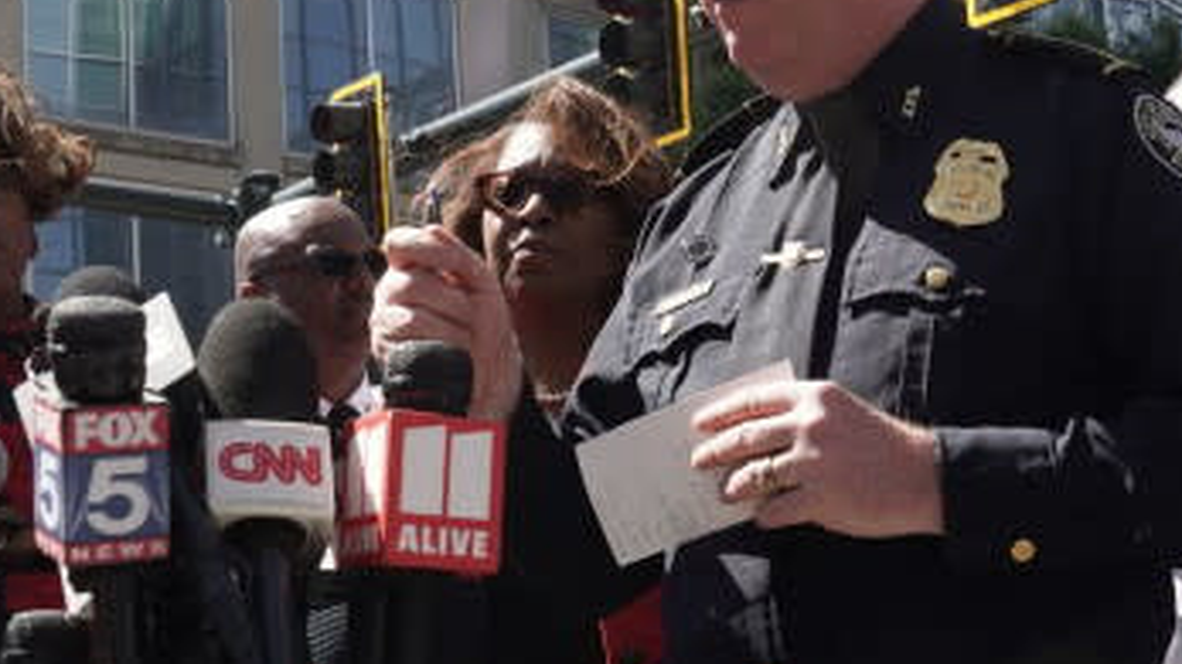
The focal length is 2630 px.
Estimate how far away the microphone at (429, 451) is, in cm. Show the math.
Edge pixels: (421, 342), (421, 574)
Physical size across the line of sight ~ 22.2 cm
Size in the image = 574 - 342 = 232 px
Depth = focal length * physical size / size in the image = 2630 * 22.2 / 232 = 251.7 cm
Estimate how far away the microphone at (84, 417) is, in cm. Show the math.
Edge pixels: (74, 297), (114, 568)
Physical size across the line of sight ~ 24.8 cm
Size in the image = sqrt((114 - 74)**2 + (568 - 297)**2) = 274 px
Depth = focal length * physical size / size in the image = 2630 * 24.8 / 274 = 238.0 cm
